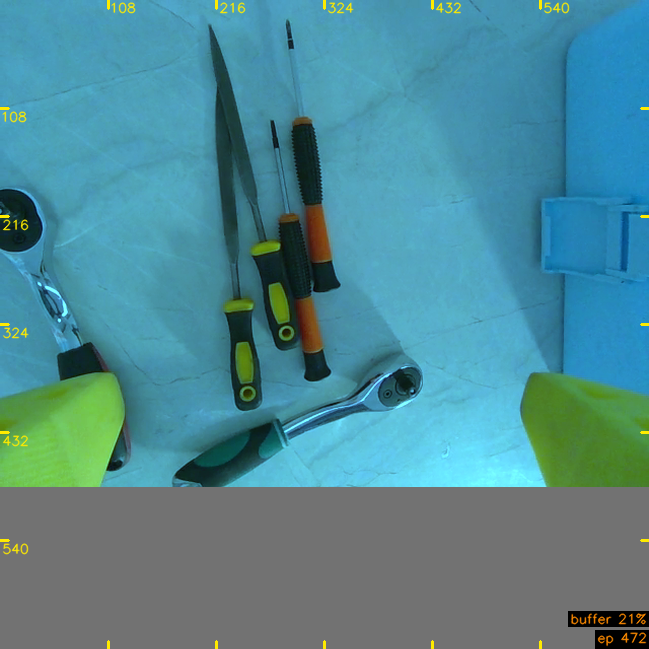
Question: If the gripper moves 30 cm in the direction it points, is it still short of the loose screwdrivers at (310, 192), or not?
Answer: no

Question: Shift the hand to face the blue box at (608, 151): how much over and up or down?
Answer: 16 cm right and 2 cm up to line up with the blue box at (608, 151).

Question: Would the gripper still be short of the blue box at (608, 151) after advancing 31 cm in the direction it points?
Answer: no

